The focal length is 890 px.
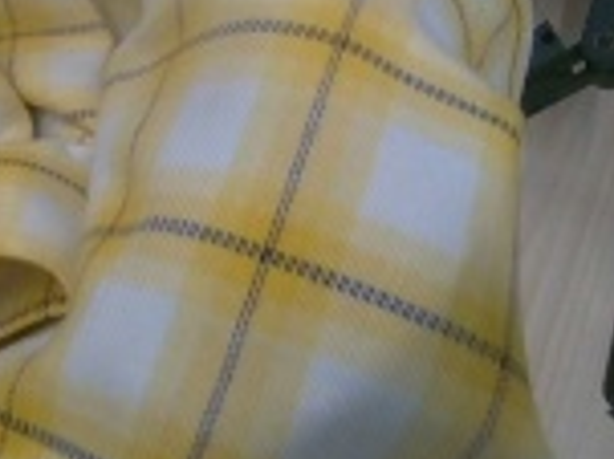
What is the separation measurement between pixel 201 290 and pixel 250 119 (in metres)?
0.023

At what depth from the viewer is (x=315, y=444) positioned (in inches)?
3.97

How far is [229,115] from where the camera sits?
0.113 meters

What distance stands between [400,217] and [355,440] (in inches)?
1.03

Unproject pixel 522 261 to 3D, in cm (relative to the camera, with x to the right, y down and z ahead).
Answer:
(5.1, 0.8, 23.4)

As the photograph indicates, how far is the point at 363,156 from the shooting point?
11.0 cm

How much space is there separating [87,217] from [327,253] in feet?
0.140

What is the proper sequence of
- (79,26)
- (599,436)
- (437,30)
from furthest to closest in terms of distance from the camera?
(599,436)
(79,26)
(437,30)

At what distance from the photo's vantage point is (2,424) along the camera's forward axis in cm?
10.9

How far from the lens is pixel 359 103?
113 mm

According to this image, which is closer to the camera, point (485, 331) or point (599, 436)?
point (485, 331)

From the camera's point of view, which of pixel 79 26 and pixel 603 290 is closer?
pixel 79 26

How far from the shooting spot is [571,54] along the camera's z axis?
21.4cm

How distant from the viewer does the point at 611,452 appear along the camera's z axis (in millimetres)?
218

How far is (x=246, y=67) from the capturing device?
0.116 m

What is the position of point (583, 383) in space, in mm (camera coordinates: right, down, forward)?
(62, 35, 224)

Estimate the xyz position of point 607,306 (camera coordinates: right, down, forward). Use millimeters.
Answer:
(71, 18, 237)

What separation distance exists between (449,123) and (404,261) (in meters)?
0.021

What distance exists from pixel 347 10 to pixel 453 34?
0.064 feet

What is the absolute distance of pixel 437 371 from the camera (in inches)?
4.08

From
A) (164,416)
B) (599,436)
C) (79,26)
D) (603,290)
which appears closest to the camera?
(164,416)

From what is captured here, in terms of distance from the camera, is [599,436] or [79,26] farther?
[599,436]
